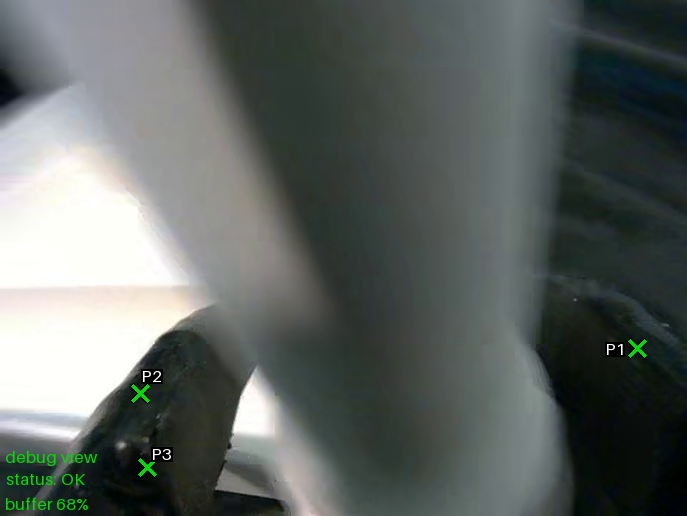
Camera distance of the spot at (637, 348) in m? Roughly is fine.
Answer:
0.07m
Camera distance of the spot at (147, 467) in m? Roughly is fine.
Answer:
0.06m
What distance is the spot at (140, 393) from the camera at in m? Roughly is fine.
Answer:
0.06m
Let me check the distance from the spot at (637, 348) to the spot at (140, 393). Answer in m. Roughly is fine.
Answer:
0.07m
